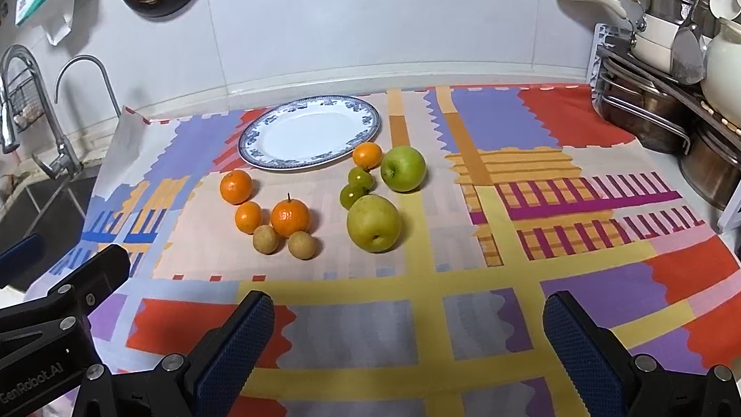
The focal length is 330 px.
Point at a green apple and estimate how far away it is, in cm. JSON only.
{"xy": [373, 220], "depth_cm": 27.7}
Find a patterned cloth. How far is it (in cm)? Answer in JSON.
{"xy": [409, 384], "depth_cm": 20.0}
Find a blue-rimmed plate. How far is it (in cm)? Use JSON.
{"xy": [312, 131], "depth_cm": 48.0}
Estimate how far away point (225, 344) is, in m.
0.072
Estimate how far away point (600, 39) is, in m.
0.486
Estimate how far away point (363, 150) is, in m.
0.389
